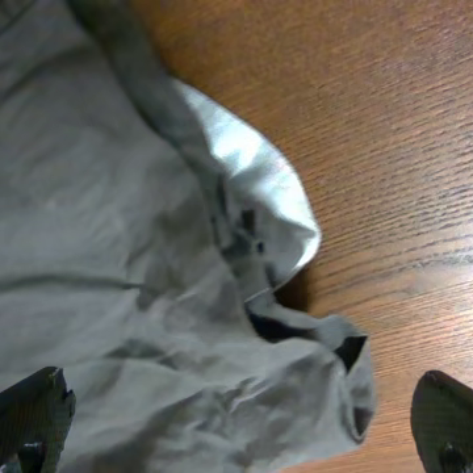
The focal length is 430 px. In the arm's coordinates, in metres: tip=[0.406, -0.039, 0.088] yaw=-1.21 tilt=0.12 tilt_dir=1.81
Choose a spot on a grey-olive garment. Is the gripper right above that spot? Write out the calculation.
Grey-olive garment: pixel (41, 243)
Spot straight below the gripper: (268, 230)
Offset right in the picture ≈ -0.102 m
Offset up in the picture ≈ -0.011 m
Picture right, in the arm's axes = (cos(yaw), sin(yaw)) = (cos(-1.21), sin(-1.21)) = (0.353, -0.936)
Picture up, in the arm's axes = (-sin(yaw), cos(yaw)) = (0.936, 0.353)
Move = offset right × picture right + offset up × picture up = -0.102 × (0.353, -0.936) + (-0.011) × (0.936, 0.353) = (-0.046, 0.092) m
Goal = tip + move = (0.406, -0.039) + (-0.046, 0.092) = (0.360, 0.053) m
Distance to move = √((-0.046)² + 0.092²) = 0.103 m
Lined up (within 0.02 m)? 0.103 ≥ 0.02, so no
